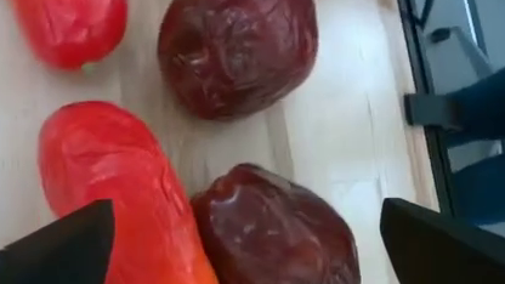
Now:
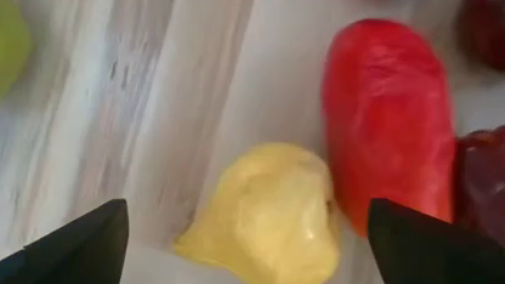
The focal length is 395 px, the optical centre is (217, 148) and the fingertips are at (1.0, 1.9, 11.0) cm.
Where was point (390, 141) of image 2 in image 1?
[123, 226]
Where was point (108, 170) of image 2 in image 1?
out of view
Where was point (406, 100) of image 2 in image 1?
[123, 179]
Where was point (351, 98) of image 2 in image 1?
[68, 193]
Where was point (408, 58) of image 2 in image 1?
[113, 137]
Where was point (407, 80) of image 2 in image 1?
[118, 159]
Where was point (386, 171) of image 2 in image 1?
[130, 263]
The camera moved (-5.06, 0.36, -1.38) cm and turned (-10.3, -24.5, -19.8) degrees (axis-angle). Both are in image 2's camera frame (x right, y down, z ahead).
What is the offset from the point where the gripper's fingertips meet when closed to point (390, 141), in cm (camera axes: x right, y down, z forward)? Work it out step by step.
Match in image 1: (123, 226)
Lens distortion: small
Without the rotation = (123, 226) rotated by (10.3, 24.5, 19.8) degrees = (284, 147)
Parallax in x = 284 − 390 = -106 px
Pixels from centre = 284 − 217 = 67 px
Depth = (focal length × move right − pixels from centre × move ahead) ÷ parallax = (395 × (-5.06) − 67 × (-1.38)) ÷ (-106) = (-1998.7 − (-92.46)) ÷ (-106) = -1906.24 ÷ (-106) = 18.0 cm
Right of the camera = (x − centre x) × depth ÷ focal length = (390 − 217) × 18.0 ÷ 395 = 7.9 cm
Down from the camera = (y − centre y) × depth ÷ focal length = (141 − 148) × 18.0 ÷ 395 = -0.3 cm
Offset = (right, down, depth) − fingertips = (7.9, -0.3, 18.0) − (1.0, 1.9, 11.0) = (6.9, -2.2, 7.0) cm
Would the fingertips close on that exact spot? no
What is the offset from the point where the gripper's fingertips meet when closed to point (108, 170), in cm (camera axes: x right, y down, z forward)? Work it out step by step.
Match in image 1: out of view, so can't triangulate
Depth by eye ≈ 22.9 cm
Right of the camera = (x − centre x) × depth ÷ focal length = (108 − 217) × 22.9 ÷ 395 = -6.3 cm
Down from the camera = (y − centre y) × depth ÷ focal length = (170 − 148) × 22.9 ÷ 395 = 1.3 cm
Offset = (right, down, depth) − fingertips = (-6.3, 1.3, 22.9) − (1.0, 1.9, 11.0) = (-7.3, -0.6, 11.9) cm
Would the fingertips close on that exact spot? no
